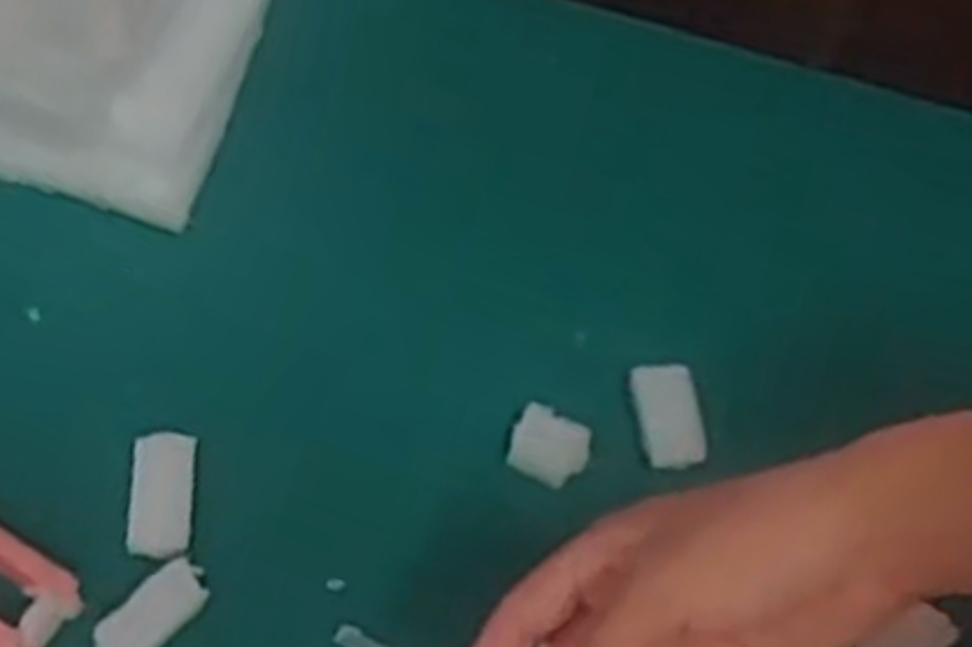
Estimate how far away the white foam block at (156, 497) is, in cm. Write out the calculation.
Opposite edges: (168, 431), (157, 562)
True size ≈ 5.5 cm
Apparent size = √((168 - 157)² + (562 - 431)²) = 131 px
Focal length ≈ 1600 px
Distance from the camera = focal length × true size / apparent size = 1600 × 5.5 / 131 = 67.2 cm
